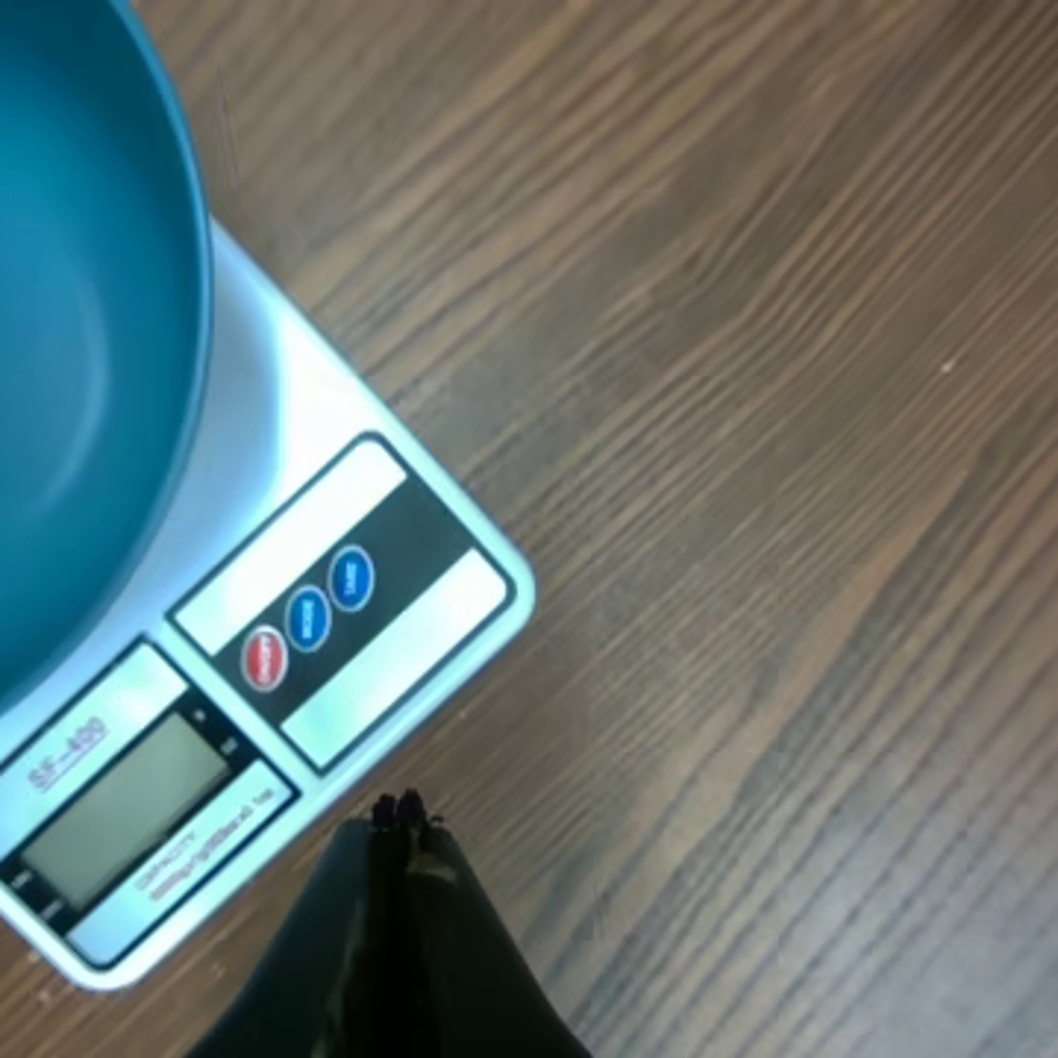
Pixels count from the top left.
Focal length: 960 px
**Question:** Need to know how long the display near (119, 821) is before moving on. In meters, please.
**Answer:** It's about 0.051 meters long.

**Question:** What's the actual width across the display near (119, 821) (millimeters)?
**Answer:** My estimate is 21 millimeters.

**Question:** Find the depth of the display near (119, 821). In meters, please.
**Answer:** The camera is 0.232 meters from the display near (119, 821).

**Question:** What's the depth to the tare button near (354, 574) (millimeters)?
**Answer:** Around 232 millimeters.

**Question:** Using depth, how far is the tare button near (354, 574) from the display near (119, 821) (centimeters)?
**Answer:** Somewhere around 8.3 centimeters.

